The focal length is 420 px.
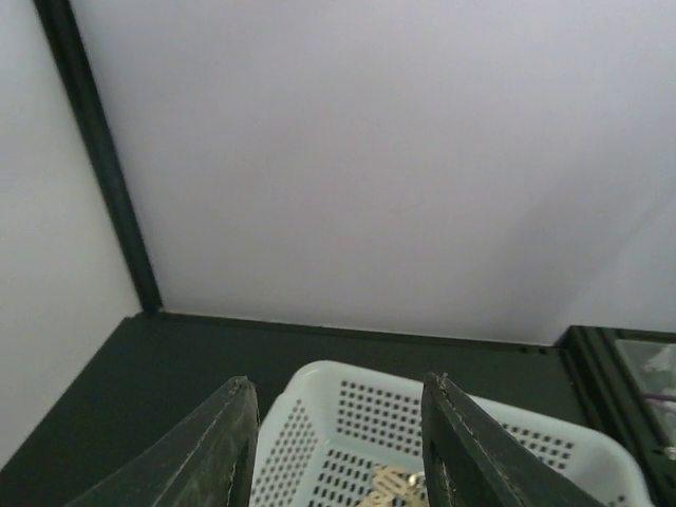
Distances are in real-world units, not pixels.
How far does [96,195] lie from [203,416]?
653 millimetres

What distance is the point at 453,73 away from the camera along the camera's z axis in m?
0.496

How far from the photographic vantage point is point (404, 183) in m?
0.582

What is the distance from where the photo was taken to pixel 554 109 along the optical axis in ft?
1.655

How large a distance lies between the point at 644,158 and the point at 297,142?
45.3cm

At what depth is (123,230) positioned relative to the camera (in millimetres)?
659

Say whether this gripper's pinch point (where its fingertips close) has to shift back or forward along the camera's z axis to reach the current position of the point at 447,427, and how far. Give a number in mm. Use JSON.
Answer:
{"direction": "back", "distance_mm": 18}

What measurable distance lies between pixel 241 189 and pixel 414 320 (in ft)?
1.188

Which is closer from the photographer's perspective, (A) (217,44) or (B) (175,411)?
(A) (217,44)

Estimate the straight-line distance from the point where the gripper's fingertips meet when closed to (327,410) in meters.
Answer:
0.425

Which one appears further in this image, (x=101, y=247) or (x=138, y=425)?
(x=101, y=247)

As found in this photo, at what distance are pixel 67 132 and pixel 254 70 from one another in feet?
0.879

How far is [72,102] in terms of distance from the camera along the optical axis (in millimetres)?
549

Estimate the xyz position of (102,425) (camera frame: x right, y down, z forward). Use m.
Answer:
(-0.310, 0.220, 0.536)

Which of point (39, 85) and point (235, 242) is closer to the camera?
point (39, 85)

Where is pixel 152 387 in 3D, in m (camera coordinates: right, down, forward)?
(-0.267, 0.187, 0.588)

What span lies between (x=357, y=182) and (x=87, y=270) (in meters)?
0.418

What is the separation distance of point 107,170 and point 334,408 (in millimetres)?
466

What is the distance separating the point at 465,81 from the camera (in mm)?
499

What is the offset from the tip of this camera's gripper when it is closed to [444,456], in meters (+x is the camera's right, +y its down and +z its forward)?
(0.020, 0.007, -0.013)

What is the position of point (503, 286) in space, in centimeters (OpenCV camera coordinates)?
(26.0, 4.8, 65.8)

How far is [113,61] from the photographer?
0.539 meters

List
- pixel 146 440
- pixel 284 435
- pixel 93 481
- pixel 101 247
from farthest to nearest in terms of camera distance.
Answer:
pixel 101 247 > pixel 146 440 > pixel 93 481 > pixel 284 435

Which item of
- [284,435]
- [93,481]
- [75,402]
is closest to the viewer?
[284,435]

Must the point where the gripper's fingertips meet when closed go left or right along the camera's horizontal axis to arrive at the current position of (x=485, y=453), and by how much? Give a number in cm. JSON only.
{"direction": "right", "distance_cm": 2.1}

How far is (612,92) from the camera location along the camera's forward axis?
1.599 ft

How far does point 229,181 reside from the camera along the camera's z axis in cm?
61.6
